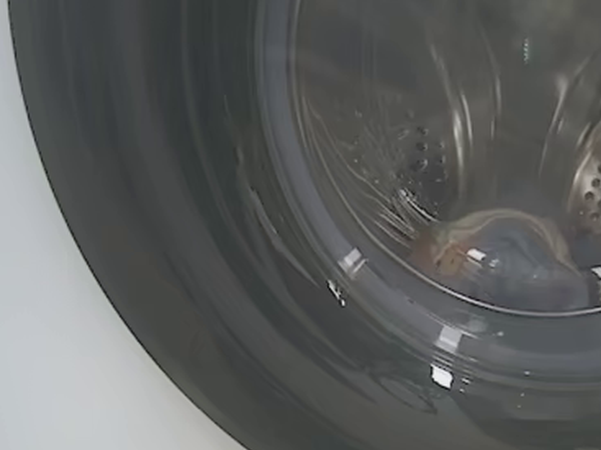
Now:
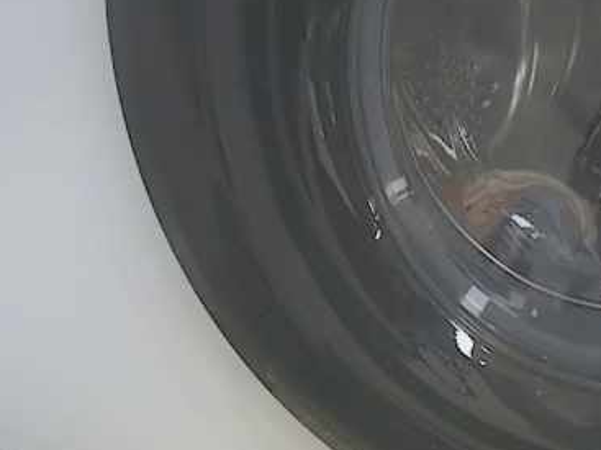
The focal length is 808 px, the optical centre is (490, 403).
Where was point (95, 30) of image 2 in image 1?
[54, 219]
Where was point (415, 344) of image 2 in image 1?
[425, 398]
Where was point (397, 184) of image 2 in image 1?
[350, 258]
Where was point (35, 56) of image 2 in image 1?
[12, 259]
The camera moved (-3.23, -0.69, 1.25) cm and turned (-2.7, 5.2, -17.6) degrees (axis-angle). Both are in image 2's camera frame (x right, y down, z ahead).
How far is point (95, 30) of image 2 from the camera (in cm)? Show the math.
Same point in image 1: (54, 219)
Lens distortion: too large to triangulate
Estimated depth ≈ 35.7 cm
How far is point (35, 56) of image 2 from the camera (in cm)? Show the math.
Same point in image 1: (12, 259)
Lens distortion: too large to triangulate
Estimated depth ≈ 36.8 cm
